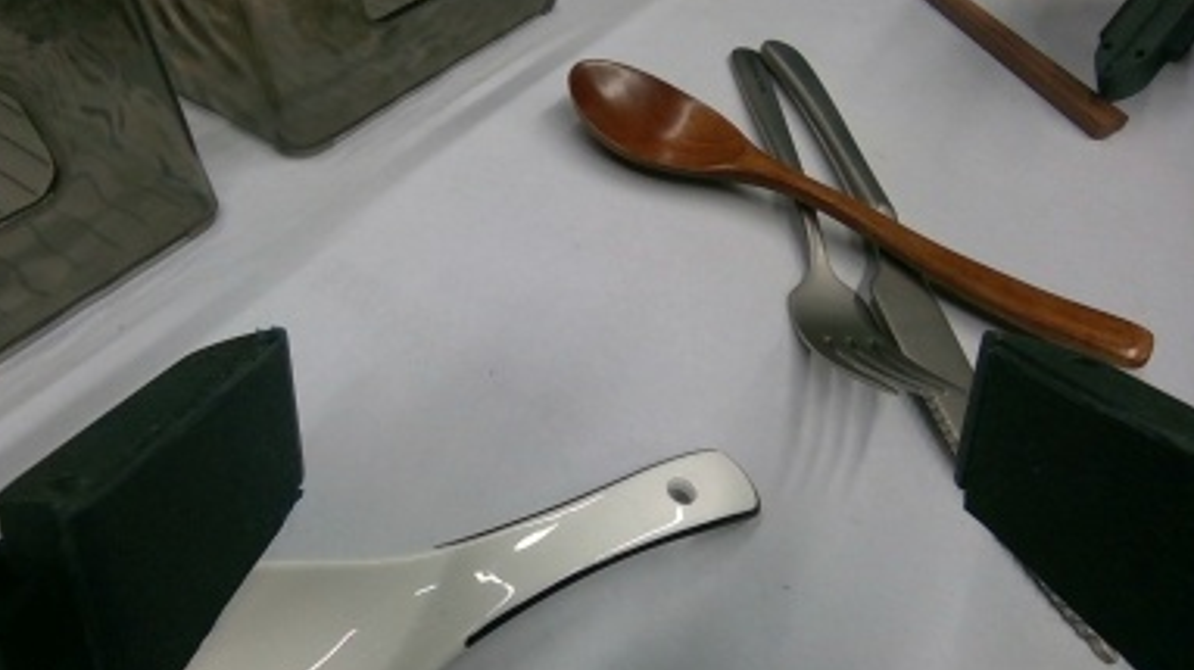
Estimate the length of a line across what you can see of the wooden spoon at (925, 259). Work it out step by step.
Real size ≈ 17.8 cm
Endpoints: (572, 83), (1138, 366)
Size in pixels = √((1138 - 572)² + (366 - 83)²) = 633 px
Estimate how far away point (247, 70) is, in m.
0.20
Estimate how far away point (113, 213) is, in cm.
16.8
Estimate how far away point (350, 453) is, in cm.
15.2
